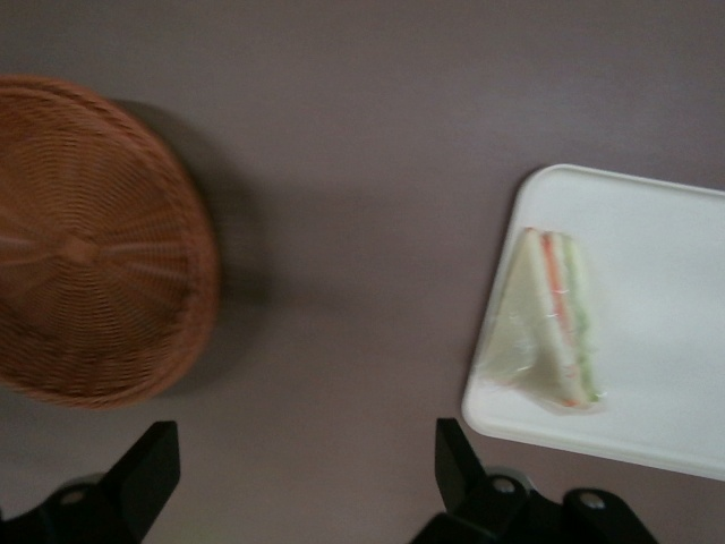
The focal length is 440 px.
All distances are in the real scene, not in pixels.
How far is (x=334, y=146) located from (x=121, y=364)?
0.982 feet

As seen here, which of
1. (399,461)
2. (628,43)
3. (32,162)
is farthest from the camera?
(399,461)

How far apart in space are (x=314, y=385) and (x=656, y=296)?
1.108 feet

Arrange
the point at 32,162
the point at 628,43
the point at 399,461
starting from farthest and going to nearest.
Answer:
1. the point at 399,461
2. the point at 32,162
3. the point at 628,43

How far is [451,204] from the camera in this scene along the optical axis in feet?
1.29

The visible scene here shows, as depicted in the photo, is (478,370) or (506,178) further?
(478,370)

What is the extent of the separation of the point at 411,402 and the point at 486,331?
108 millimetres

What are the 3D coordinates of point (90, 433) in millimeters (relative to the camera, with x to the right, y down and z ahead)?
(-312, 176, 494)

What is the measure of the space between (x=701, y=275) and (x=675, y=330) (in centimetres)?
5.4

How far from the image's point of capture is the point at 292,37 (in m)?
0.37

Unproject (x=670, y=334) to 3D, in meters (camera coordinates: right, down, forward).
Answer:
(0.285, 0.053, 0.408)

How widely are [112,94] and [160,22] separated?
7.7cm

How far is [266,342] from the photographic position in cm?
44.5

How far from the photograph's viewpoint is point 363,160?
0.39 metres

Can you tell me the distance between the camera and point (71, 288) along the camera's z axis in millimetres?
429

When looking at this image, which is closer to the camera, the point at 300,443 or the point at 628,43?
the point at 628,43

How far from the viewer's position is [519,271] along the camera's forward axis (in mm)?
402

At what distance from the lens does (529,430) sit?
444 millimetres

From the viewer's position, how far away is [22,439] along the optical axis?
50.4 centimetres

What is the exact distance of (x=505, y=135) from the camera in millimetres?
375

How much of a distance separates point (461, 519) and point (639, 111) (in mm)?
391

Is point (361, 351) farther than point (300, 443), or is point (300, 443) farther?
point (300, 443)

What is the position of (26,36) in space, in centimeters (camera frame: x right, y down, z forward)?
(-29.6, -21.0, 38.3)
